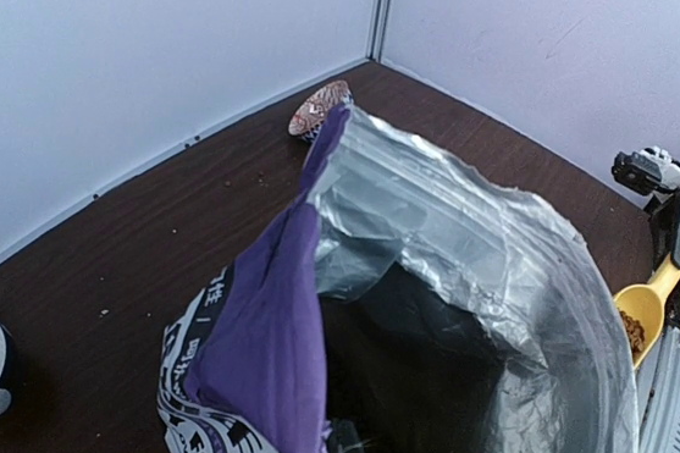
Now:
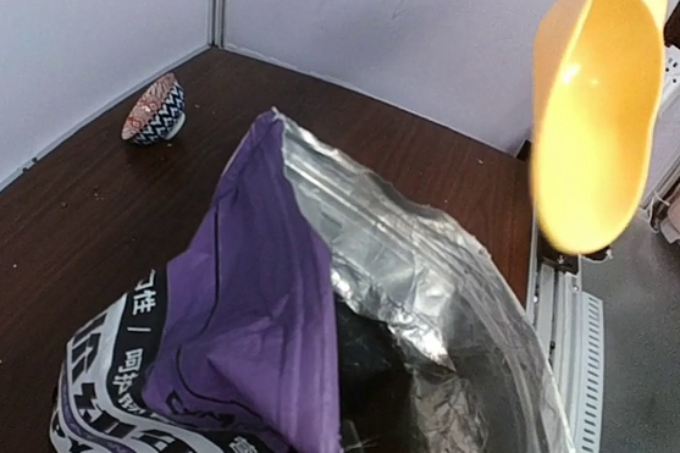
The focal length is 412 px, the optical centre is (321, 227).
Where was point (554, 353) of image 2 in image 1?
[652, 400]
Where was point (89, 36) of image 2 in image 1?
[264, 32]
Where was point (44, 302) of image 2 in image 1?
[201, 269]
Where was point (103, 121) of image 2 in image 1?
[268, 114]
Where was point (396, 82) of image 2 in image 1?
[542, 120]
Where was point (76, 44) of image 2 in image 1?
[251, 38]
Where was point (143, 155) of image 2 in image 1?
[307, 152]
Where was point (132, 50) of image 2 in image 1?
[300, 52]
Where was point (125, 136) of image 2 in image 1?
[291, 131]
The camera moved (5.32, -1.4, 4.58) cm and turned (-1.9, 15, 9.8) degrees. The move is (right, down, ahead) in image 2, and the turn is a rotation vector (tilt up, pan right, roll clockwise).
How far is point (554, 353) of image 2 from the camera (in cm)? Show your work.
In image 1: (652, 400)
Lens distortion: too large to triangulate
Estimated depth ≈ 42.6 cm
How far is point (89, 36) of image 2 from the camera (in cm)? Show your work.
In image 1: (264, 32)
Lens distortion: too large to triangulate
Estimated depth ≈ 53.9 cm
